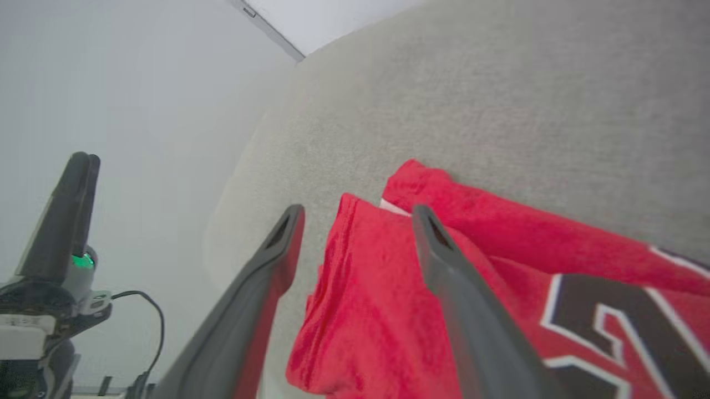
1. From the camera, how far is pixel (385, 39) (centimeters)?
36.2 centimeters.
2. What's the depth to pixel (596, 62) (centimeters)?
16.6 centimeters.
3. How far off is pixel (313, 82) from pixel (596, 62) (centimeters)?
38.4 centimeters.
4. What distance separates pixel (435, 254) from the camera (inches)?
3.1 inches.
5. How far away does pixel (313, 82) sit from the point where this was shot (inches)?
18.0 inches.
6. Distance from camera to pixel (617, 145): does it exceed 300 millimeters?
No.
